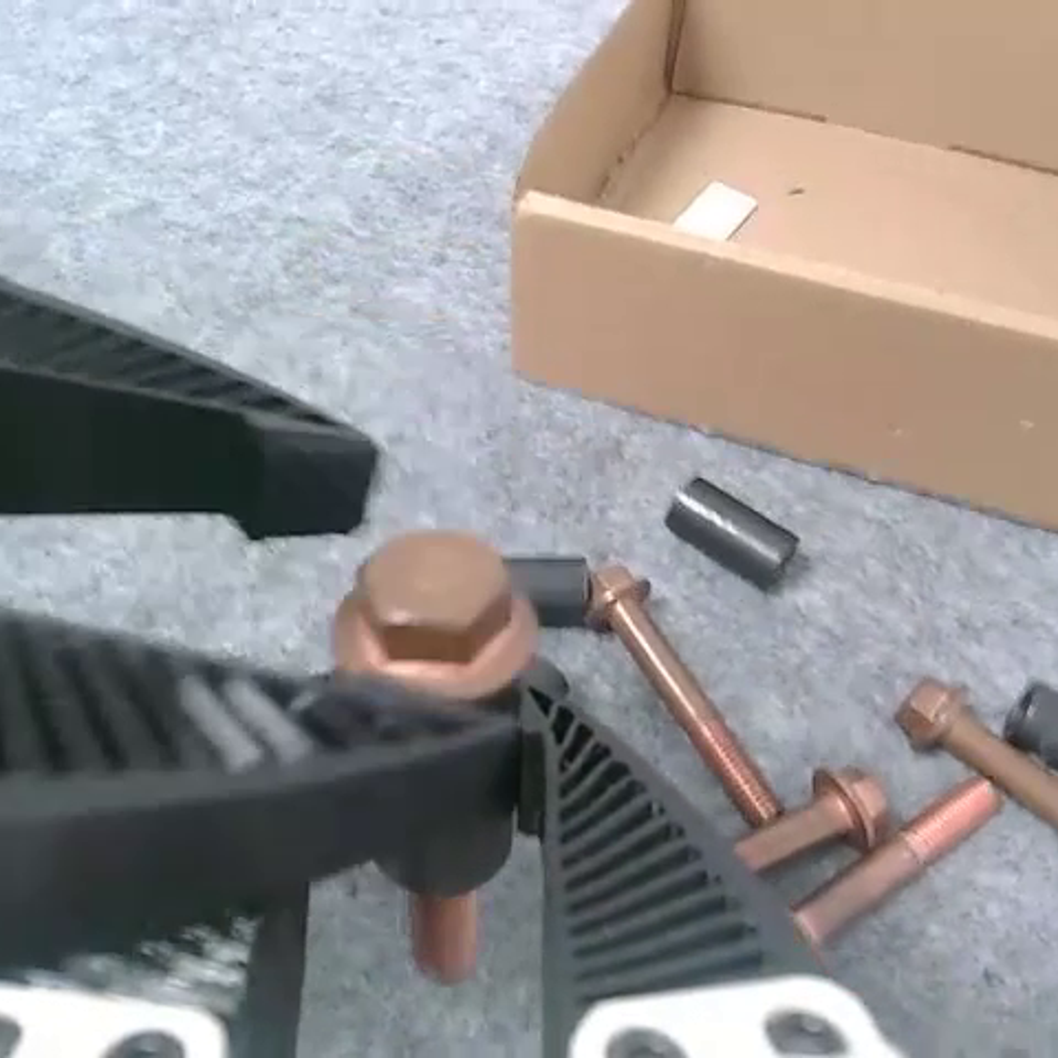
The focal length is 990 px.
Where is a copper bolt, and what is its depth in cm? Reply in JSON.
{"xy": [616, 600], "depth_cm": 26.3}
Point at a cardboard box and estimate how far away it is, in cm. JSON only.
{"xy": [924, 318], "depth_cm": 25.0}
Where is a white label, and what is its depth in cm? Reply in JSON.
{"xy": [719, 210], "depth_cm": 37.2}
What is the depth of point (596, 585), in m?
0.264
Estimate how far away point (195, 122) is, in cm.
41.3
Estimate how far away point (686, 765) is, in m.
0.250
